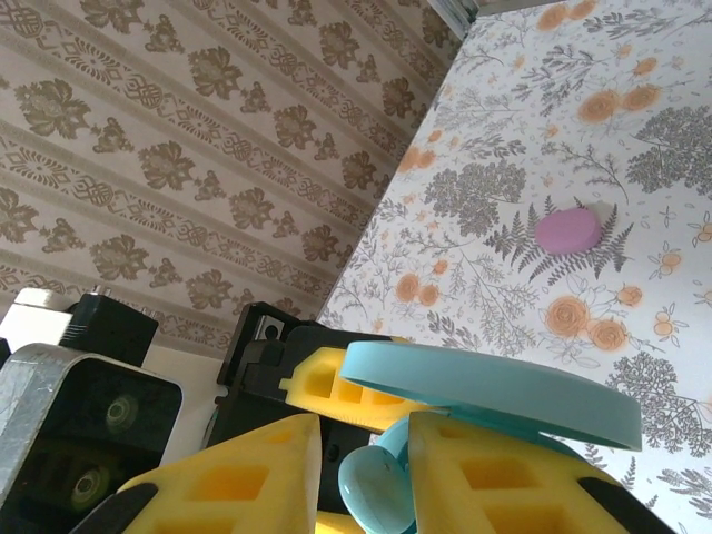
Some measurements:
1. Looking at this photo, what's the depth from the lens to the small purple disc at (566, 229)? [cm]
42.4
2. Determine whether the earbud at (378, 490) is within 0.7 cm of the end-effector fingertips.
No.
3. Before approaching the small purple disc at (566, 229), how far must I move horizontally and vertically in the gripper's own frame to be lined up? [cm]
right 20.5 / down 7.5
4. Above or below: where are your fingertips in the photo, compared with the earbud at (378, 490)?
Above.
